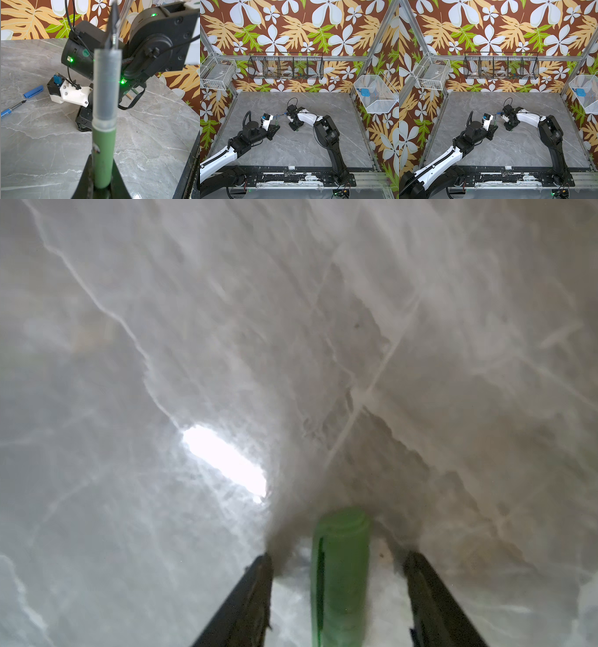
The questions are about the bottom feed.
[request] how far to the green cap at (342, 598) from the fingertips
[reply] 0.007 metres.
